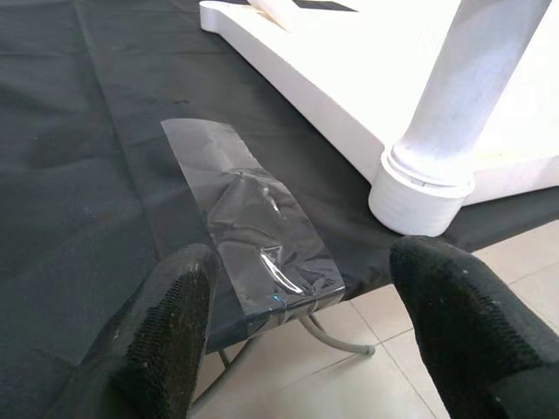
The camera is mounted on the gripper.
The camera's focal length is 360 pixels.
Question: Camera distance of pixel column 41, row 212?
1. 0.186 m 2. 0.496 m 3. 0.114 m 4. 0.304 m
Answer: 1.

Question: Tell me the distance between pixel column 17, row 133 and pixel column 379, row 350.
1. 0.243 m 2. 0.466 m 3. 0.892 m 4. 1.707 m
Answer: 3.

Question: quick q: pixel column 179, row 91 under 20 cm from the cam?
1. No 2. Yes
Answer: 1.

